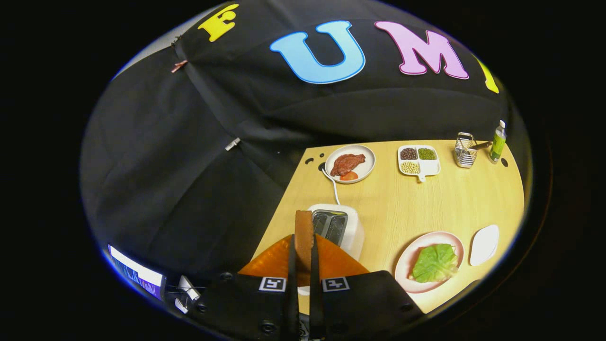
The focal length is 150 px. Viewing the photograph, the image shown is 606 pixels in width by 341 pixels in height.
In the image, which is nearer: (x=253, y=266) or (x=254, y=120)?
(x=253, y=266)

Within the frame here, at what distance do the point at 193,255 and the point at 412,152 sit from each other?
1.19 metres

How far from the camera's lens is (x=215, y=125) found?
0.71m

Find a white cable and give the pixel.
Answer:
(336, 197)

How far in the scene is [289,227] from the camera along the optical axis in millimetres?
540

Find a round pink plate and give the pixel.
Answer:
(407, 261)

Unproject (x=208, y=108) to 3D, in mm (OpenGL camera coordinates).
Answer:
(-555, 439, -658)

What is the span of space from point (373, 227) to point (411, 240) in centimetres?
12.8

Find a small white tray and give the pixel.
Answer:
(485, 244)

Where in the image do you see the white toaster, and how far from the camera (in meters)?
(348, 228), 0.277 meters

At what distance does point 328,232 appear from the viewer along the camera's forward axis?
284 mm

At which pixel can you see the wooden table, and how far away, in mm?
(425, 203), 369 mm

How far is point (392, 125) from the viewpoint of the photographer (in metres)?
0.57

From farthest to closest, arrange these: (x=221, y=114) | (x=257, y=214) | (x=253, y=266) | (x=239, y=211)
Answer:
(x=257, y=214) → (x=239, y=211) → (x=221, y=114) → (x=253, y=266)

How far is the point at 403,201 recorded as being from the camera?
41.4 cm

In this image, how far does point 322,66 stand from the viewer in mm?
424

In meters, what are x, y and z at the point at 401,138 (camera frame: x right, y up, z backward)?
(0.429, 0.203, -0.602)

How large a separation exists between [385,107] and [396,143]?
0.610ft

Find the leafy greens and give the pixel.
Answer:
(436,263)

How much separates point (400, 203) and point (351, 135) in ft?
1.44

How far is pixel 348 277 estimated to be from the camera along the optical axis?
0.07m

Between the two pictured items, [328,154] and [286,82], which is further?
[328,154]

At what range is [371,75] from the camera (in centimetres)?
40.6
